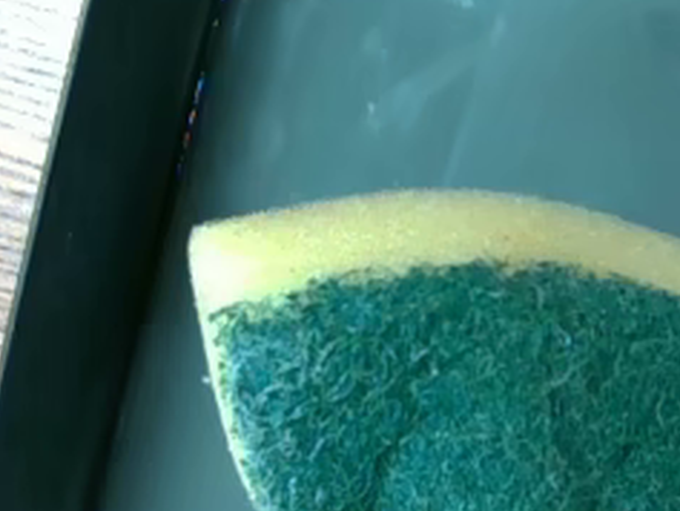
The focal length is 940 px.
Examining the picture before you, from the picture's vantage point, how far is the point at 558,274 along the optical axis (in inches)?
3.06

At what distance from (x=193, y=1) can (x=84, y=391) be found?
0.235 feet

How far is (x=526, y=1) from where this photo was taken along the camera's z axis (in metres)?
0.17

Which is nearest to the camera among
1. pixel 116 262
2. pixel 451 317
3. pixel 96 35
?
pixel 451 317

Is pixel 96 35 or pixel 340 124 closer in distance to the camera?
pixel 96 35

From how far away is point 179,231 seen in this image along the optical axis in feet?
0.60

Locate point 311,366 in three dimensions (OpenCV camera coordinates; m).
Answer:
(-0.002, 0.009, 0.078)

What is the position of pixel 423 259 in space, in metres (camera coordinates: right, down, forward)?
(0.007, 0.000, 0.080)

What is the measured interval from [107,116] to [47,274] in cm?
2.7

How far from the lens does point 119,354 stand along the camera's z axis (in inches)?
7.06

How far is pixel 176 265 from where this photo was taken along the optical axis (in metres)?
0.18

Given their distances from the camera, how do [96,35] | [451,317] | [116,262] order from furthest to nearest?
[116,262] → [96,35] → [451,317]

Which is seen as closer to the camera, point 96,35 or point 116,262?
point 96,35

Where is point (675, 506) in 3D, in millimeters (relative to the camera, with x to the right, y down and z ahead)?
(31, 23, 82)

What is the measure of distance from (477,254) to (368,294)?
1.0 cm

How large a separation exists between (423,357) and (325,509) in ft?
0.05

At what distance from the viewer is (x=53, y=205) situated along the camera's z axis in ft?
0.48

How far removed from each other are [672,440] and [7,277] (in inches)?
5.77

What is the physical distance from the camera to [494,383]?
0.08 m

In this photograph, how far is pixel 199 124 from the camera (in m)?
0.18

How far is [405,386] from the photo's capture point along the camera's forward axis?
0.259ft

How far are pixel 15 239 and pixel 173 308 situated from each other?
3.5 cm

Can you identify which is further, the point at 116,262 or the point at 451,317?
the point at 116,262
